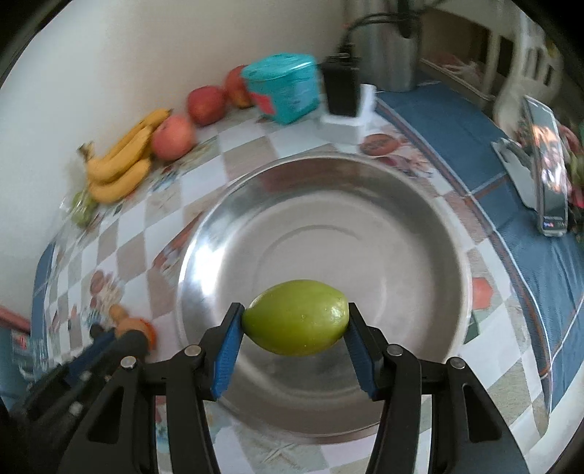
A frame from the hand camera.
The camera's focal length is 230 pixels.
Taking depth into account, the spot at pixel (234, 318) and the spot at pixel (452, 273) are 14.9 cm apart.
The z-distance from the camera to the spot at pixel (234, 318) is 10.1 cm.
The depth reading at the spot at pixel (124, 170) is 28.0 cm.
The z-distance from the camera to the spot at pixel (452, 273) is 13.2 cm.
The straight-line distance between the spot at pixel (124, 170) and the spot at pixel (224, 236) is 25.7 cm.
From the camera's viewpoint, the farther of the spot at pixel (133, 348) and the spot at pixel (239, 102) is the spot at pixel (239, 102).
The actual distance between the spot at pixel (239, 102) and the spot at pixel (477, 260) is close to 38.8 cm.
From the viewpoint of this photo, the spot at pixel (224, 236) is 20.5 cm away.
